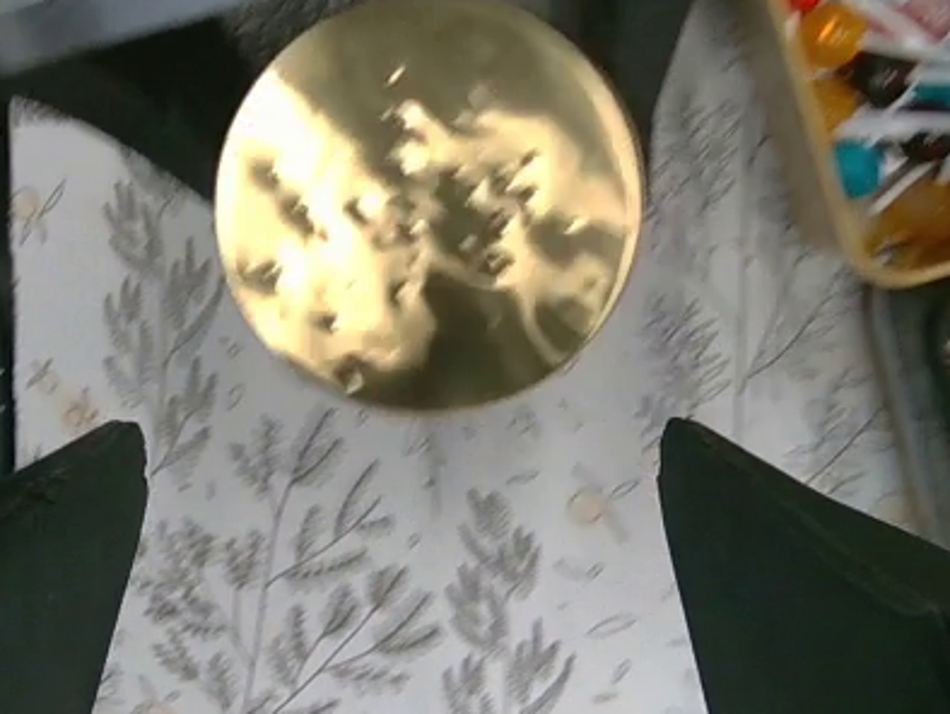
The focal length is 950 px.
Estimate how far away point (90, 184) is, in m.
0.27
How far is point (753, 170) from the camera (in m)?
0.23
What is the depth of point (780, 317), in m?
0.24
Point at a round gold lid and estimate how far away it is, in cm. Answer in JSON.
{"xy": [427, 177], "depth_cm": 18.0}
